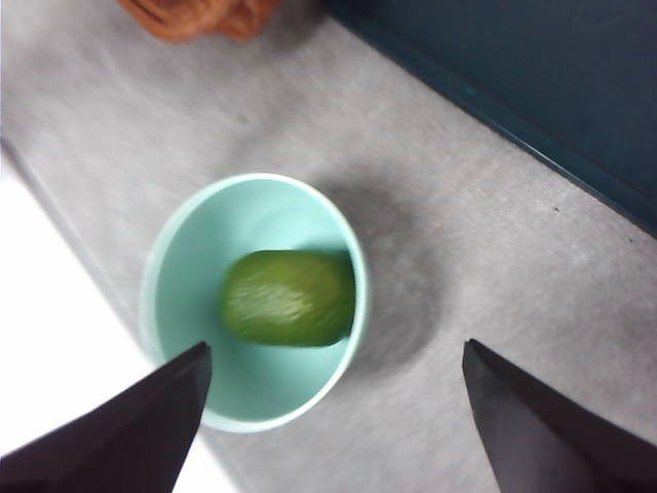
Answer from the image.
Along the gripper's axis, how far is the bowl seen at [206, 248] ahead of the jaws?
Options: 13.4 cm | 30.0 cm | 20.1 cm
13.4 cm
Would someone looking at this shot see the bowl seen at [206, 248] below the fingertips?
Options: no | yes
no
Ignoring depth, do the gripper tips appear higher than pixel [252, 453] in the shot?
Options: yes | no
yes
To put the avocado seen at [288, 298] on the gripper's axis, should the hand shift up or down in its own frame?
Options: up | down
down
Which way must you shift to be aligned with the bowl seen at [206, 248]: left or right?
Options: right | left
left
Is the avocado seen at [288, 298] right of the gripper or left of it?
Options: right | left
left
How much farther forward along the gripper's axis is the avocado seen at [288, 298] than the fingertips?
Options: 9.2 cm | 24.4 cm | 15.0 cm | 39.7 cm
9.2 cm
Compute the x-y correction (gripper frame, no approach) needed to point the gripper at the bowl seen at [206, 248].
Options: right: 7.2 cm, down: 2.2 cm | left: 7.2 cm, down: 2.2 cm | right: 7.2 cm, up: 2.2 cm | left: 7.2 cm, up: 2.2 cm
left: 7.2 cm, down: 2.2 cm
